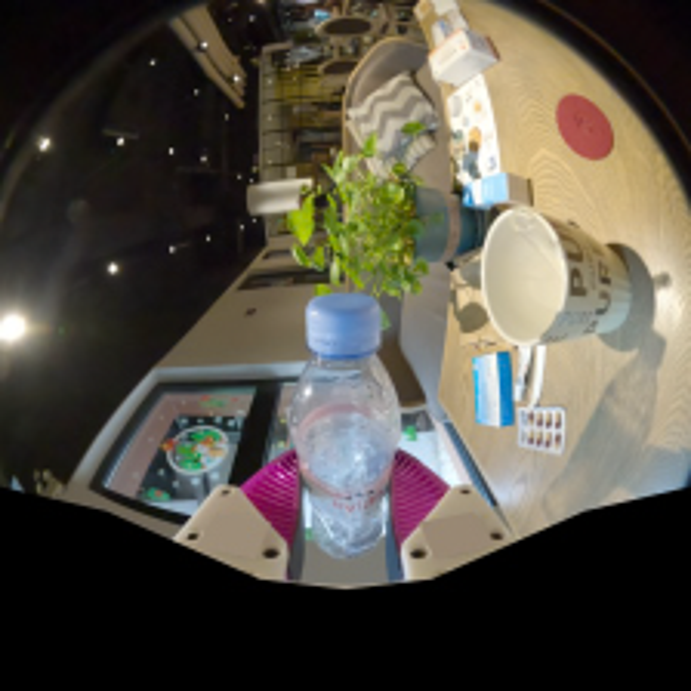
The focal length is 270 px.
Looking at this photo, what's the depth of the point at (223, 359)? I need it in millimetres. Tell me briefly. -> The range from the camera to the point at (223, 359) is 1854 millimetres.
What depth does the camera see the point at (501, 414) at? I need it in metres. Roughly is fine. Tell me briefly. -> Along the camera's viewing axis, the point at (501, 414) is 0.32 metres out.
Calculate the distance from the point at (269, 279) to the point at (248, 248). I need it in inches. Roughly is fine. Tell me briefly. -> The 3D distance between the point at (269, 279) and the point at (248, 248) comes to 69 inches.
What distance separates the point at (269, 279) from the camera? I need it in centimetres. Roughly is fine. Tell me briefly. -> From the lens, the point at (269, 279) is about 405 centimetres away.
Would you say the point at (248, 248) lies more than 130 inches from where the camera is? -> Yes
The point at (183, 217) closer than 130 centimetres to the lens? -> No
